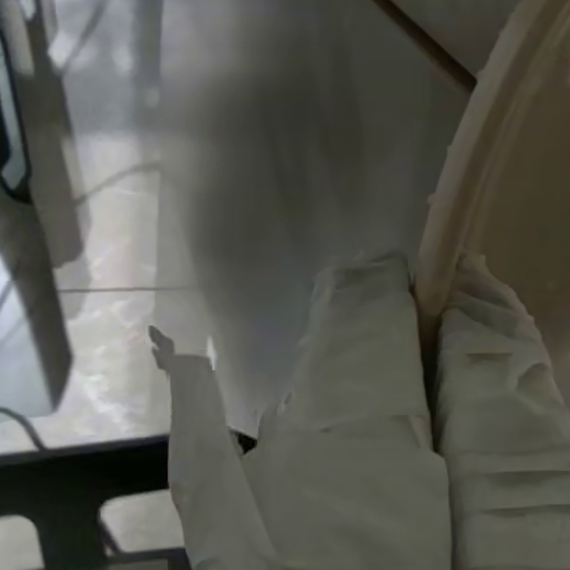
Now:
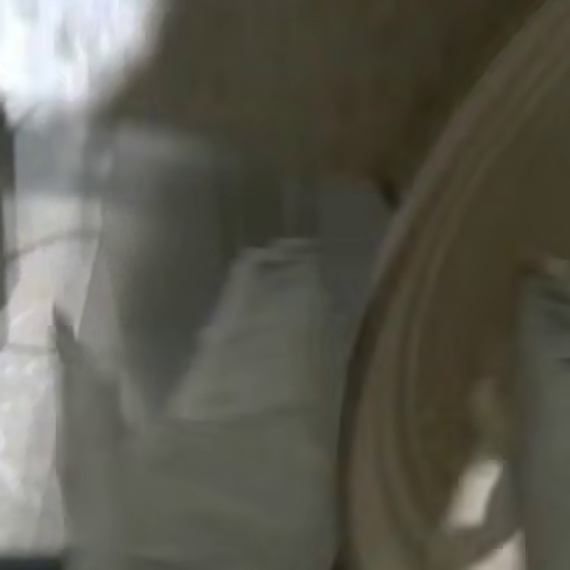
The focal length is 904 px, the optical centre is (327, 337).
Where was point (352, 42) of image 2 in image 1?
out of view
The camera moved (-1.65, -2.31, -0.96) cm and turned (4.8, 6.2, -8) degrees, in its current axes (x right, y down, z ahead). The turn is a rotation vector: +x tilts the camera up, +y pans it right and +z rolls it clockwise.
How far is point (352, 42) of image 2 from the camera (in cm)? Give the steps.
Match in image 1: out of view, so can't triangulate
Estimated depth ≈ 12.7 cm
